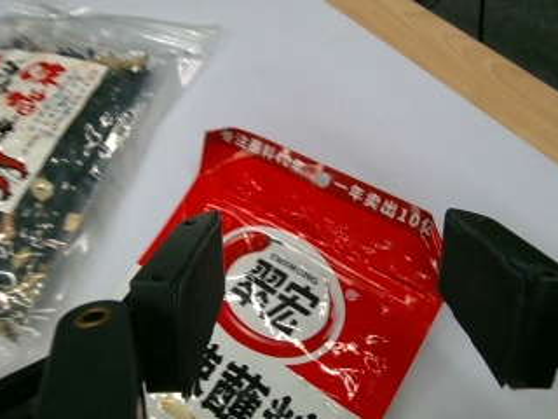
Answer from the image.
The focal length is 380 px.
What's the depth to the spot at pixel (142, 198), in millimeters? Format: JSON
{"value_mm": 248}
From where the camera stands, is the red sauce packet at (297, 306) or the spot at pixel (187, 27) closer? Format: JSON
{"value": "red sauce packet at (297, 306)"}
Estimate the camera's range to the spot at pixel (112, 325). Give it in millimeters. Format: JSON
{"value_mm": 64}
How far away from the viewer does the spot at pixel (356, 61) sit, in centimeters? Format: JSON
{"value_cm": 28.4}
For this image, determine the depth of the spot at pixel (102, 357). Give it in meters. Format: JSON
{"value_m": 0.057}
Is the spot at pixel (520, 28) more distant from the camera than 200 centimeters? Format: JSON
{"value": false}
